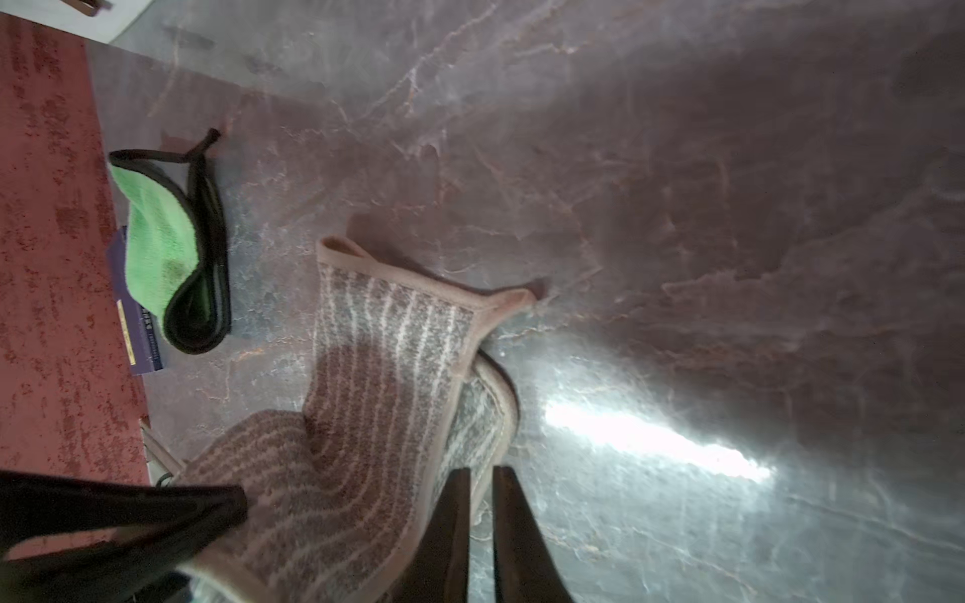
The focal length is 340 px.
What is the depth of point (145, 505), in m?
0.115
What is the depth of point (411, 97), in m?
0.165
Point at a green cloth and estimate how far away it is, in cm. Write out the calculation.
Location: (157, 244)
Edges: (165, 151), (194, 354)
Apparent span = sqrt((194 - 165)^2 + (354 - 151)^2) = 205 px
Physical span ≈ 17.6 cm
Depth = focal length * physical span / apparent span = 340 * 17.6 / 205 = 29.2 cm
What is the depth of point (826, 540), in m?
0.101
